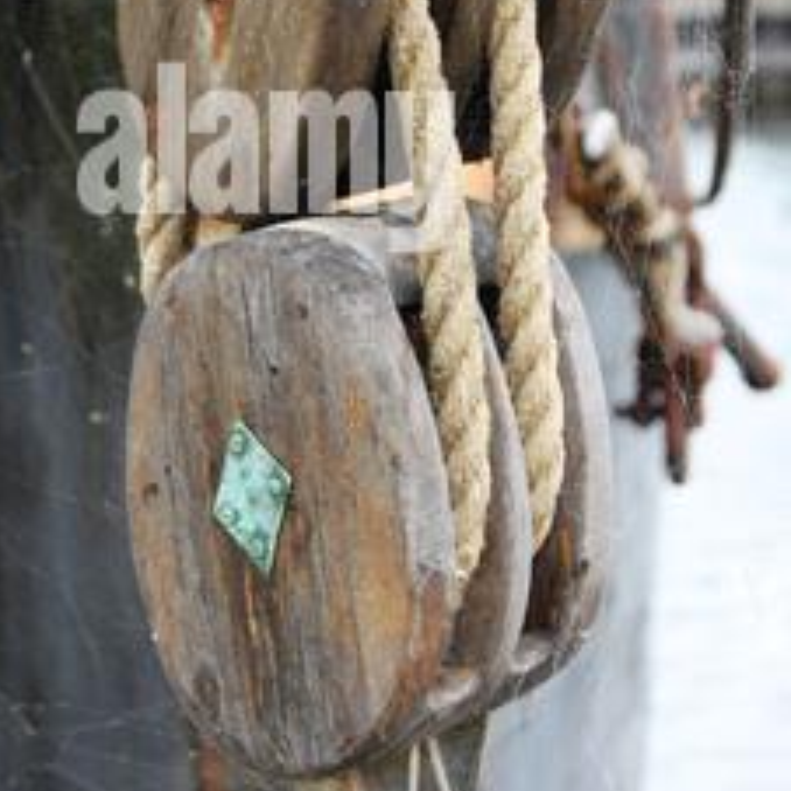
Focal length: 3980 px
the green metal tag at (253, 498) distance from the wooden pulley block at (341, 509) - 6 cm.
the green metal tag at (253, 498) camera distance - 161 cm.
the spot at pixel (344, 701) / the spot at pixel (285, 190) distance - 21 cm.
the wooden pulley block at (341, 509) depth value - 157 cm.
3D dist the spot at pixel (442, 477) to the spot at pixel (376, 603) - 6 cm.
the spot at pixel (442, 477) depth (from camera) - 155 cm.
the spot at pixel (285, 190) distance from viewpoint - 163 cm.
